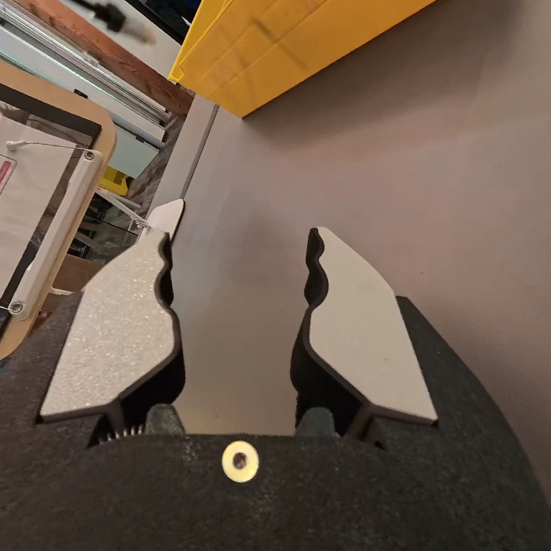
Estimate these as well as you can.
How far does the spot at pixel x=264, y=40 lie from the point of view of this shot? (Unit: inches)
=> Approximately 10.0 inches
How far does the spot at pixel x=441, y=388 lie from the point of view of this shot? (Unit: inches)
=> Approximately 2.8 inches
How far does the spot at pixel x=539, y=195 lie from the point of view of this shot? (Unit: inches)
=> Approximately 5.3 inches
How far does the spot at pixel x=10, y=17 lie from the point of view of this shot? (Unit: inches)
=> Approximately 117.9 inches
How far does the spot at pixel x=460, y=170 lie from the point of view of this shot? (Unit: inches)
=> Approximately 6.3 inches
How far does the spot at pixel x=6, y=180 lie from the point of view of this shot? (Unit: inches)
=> Approximately 12.1 inches
